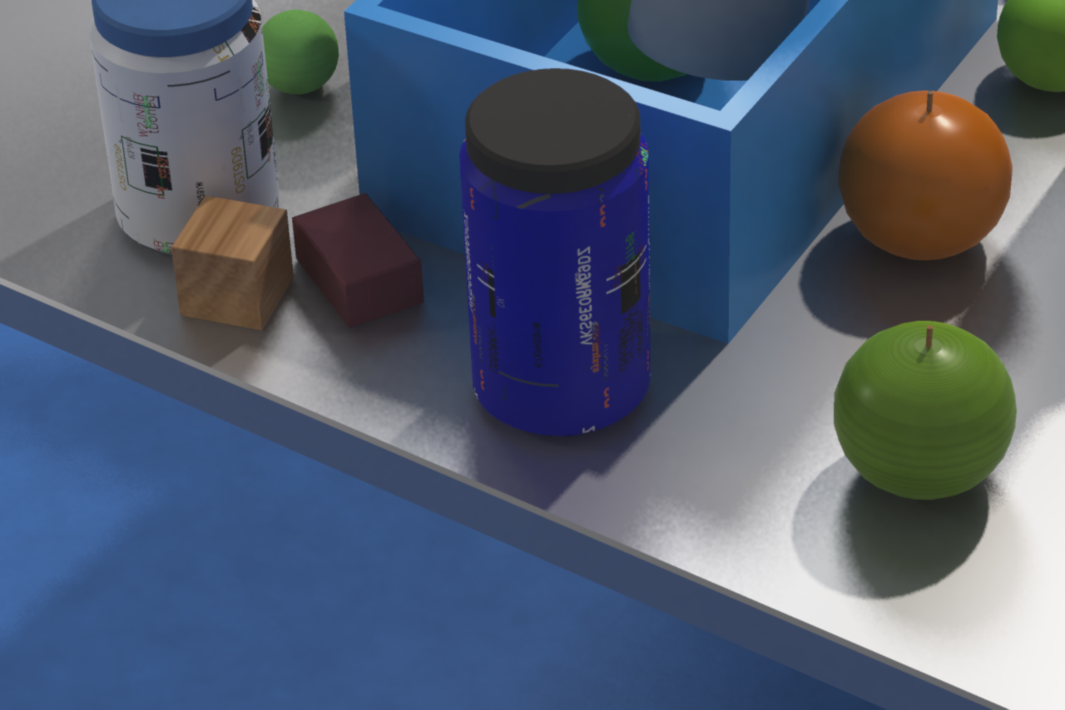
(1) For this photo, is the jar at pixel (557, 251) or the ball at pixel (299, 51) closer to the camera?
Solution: The jar.
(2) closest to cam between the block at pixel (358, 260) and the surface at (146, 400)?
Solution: The block at pixel (358, 260).
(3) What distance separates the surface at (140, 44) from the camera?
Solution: 1.41 m.
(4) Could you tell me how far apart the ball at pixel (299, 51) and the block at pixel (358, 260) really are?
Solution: 0.17 m.
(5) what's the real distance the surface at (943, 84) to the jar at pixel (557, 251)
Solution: 0.35 m.
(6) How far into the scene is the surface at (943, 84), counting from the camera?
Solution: 1.58 m.
